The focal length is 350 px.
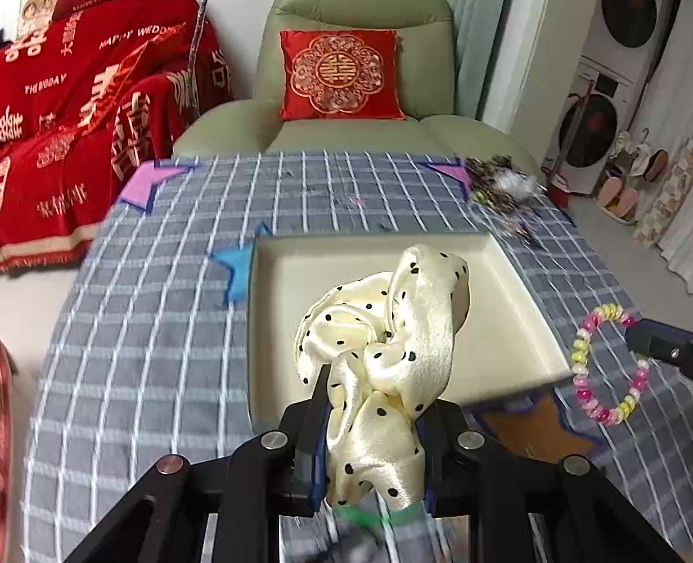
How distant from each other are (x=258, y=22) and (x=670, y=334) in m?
1.869

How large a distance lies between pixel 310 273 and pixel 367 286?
240mm

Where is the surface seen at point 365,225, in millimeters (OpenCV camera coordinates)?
(24, -73, 450)

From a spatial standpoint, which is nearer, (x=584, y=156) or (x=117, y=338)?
(x=117, y=338)

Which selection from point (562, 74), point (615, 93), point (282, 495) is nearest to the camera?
point (282, 495)

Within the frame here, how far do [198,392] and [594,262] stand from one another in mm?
564

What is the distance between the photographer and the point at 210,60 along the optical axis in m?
1.213

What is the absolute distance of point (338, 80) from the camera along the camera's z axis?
996 mm

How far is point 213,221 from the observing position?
43.1cm

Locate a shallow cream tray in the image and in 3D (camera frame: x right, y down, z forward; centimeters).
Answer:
(511, 306), at (18.9, 2.8, 36.6)

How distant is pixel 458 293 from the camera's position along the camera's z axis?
9.5 cm

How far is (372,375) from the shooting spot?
88 millimetres

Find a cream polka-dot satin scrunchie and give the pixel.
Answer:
(387, 345)

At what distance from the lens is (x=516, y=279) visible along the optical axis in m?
0.364

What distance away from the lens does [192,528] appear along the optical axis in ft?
0.182

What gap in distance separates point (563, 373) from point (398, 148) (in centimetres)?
76.7

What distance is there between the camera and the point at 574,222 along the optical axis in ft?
5.368

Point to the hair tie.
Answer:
[604, 362]

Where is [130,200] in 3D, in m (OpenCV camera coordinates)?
(-0.338, -0.125, 0.456)

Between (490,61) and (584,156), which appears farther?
(584,156)
